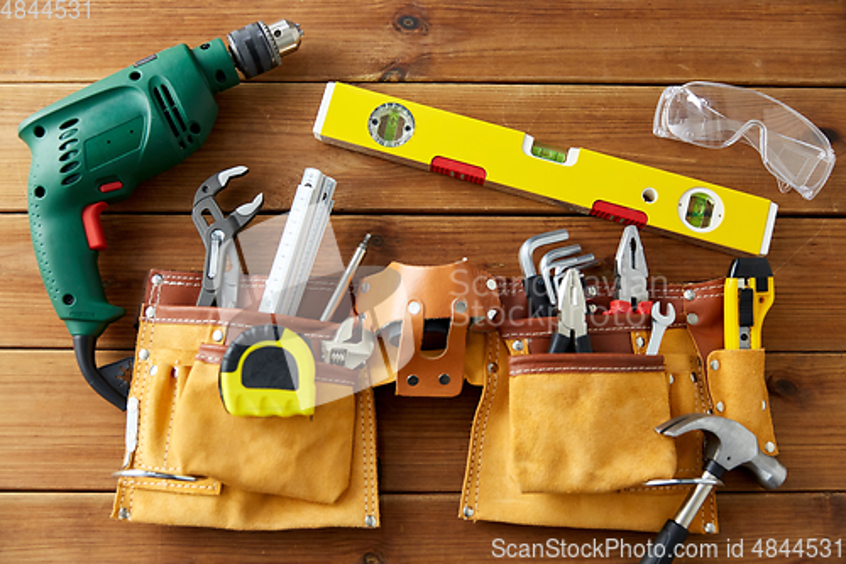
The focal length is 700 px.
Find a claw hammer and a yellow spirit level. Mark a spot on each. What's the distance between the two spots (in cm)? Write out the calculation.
Claw hammer: pixel (716, 464), depth ≈ 55.5 cm
Yellow spirit level: pixel (545, 168), depth ≈ 63.0 cm
Offset across the image ≈ 27.7 cm
Depth offset = 63.0 - 55.5 = 7.5 cm
Total distance = √(offset across the image² + depth offset²) = √(27.7² + 7.5²) = 28.7 cm
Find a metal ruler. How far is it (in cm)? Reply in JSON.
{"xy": [298, 244], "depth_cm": 55.6}
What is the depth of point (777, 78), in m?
0.671
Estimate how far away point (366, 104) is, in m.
0.633
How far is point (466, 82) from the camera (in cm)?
65.8
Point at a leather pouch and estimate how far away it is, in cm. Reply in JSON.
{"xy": [586, 456], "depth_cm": 54.2}
